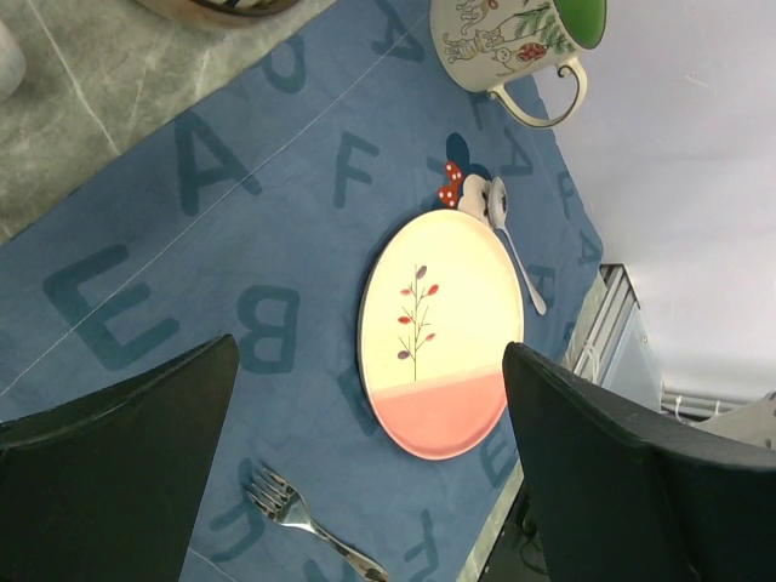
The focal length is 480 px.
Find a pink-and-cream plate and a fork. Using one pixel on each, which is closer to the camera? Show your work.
Pink-and-cream plate: pixel (443, 300), depth ≈ 40.5 cm
Fork: pixel (270, 491), depth ≈ 29.8 cm
Compare the depths: 29.8 < 40.5
Closer to the camera: fork
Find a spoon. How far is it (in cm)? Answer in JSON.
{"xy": [497, 200], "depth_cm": 45.1}
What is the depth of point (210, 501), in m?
0.27
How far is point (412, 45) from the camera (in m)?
0.39
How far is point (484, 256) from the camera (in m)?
0.44
